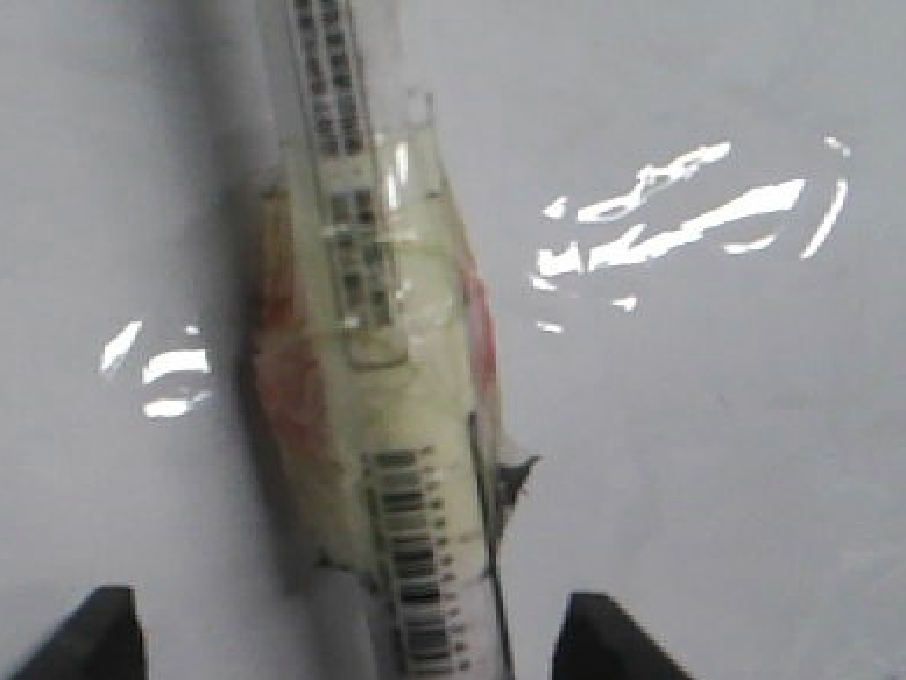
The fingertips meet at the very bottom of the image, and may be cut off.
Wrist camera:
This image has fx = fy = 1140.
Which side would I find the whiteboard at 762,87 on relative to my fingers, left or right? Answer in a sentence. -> Horizontally, the whiteboard at 762,87 is offset from the gripper to the right.
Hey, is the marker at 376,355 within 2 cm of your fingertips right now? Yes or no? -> no
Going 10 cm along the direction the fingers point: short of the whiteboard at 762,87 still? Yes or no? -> no
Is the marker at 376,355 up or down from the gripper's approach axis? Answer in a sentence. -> To aim directly at the marker at 376,355, the end effector must shift, in its own frame, up.
